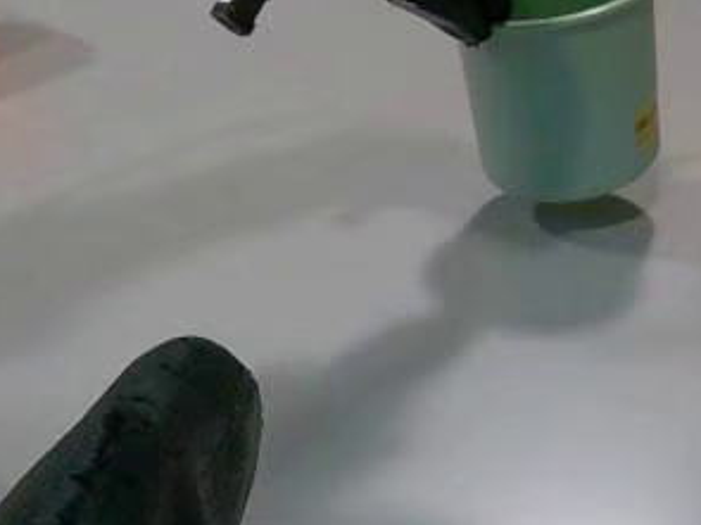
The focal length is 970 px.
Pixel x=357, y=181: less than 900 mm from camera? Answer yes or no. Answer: yes
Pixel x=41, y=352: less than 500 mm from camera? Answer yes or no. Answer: yes
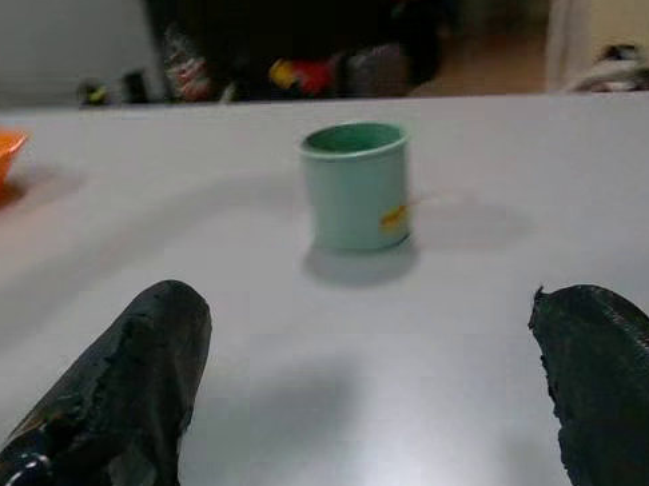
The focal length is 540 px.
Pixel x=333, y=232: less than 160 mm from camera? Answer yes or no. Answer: no
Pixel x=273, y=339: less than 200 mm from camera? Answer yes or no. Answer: no
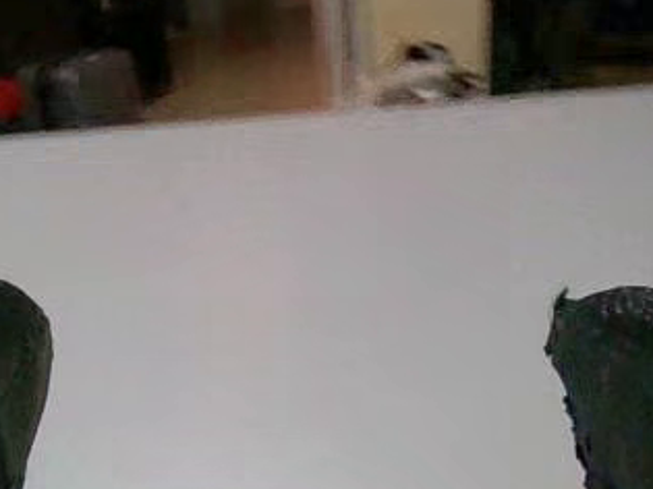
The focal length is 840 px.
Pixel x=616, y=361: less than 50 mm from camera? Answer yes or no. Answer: no
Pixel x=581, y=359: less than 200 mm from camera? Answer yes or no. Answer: yes
